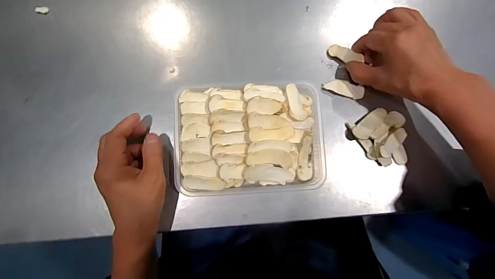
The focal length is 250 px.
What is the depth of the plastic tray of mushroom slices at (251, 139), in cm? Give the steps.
Edge pixels: (174, 140), (323, 141)
Actual size: about 18.3 cm
Size in the image = sqrt((323 - 174)^2 + (141 - 140)^2) = 149 px
Distance = focal length * actual size / size in the image = 250 * 18.3 / 149 = 30.7 cm
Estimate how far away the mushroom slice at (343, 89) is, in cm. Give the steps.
Edge pixels: (323, 83), (363, 96)
Actual size: about 5.6 cm
Size in the image = sqrt((363 - 323)^2 + (96 - 83)^2) = 42 px
Distance = focal length * actual size / size in the image = 250 * 5.6 / 42 = 33.3 cm
